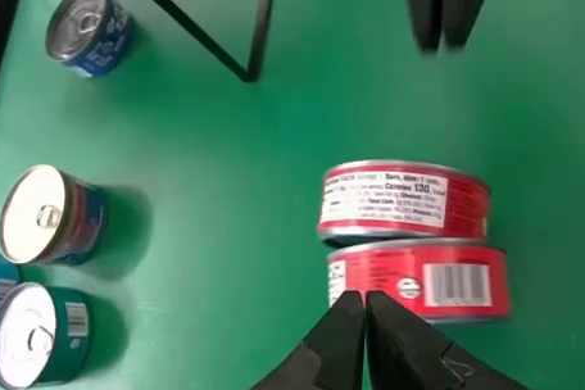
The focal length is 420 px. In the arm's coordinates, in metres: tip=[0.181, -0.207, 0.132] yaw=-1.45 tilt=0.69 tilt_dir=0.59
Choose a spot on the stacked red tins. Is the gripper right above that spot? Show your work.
Stacked red tins: at (416, 254)
Spot straight below the gripper: (431, 325)
Error right in the image: about 0.006 m (measured parallel to the ground, though from here the point appears left of the landing spot)
Error up in the image: about 0.024 m
Image right, in the arm's axes = (cos(yaw), sin(yaw)) = (cos(-1.45), sin(-1.45)) = (0.121, -0.993)
Image up, in the arm's axes = (-sin(yaw), cos(yaw)) = (0.993, 0.121)
Move = error right * image right + error up * image up = 0.006 * (0.121, -0.993) + 0.024 * (0.993, 0.121) = (0.025, -0.003) m
Goal = tip + move = (0.181, -0.207) + (0.025, -0.003) = (0.206, -0.210) m
Length of the move = sqrt(0.025^2 + (-0.003)^2) = 0.025 m
Lined up (within 0.02 m)? 0.025 >= 0.02, so no
